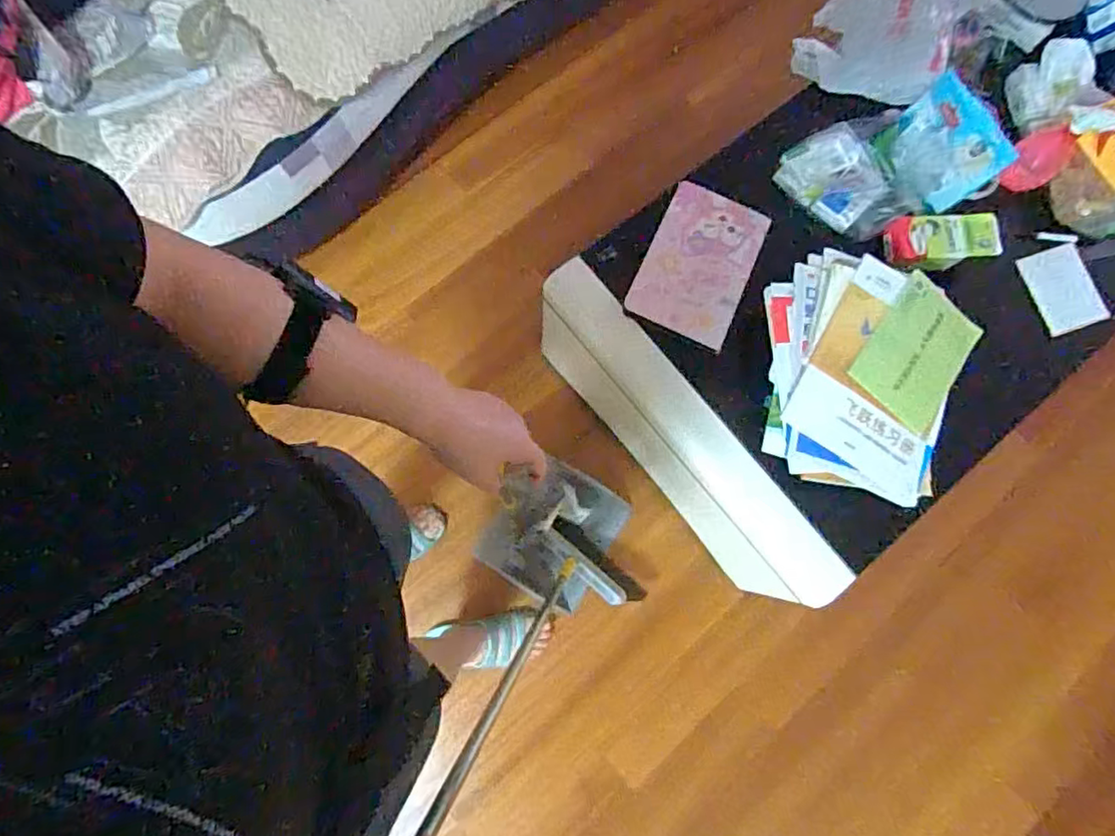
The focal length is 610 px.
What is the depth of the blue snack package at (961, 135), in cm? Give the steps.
Opposite edges: (903, 197), (991, 109)
Actual size ~ 20.3 cm
Size in the image = sqrt((991 - 903)**2 + (197 - 109)**2) = 124 px
Depth = focal length * actual size / size in the image = 610 * 20.3 / 124 = 99.9 cm
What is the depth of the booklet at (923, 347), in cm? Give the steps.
Opposite edges: (955, 305), (885, 412)
Actual size ~ 18.7 cm
Size in the image = sqrt((955 - 885)**2 + (412 - 305)**2) = 128 px
Depth = focal length * actual size / size in the image = 610 * 18.7 / 128 = 89.1 cm
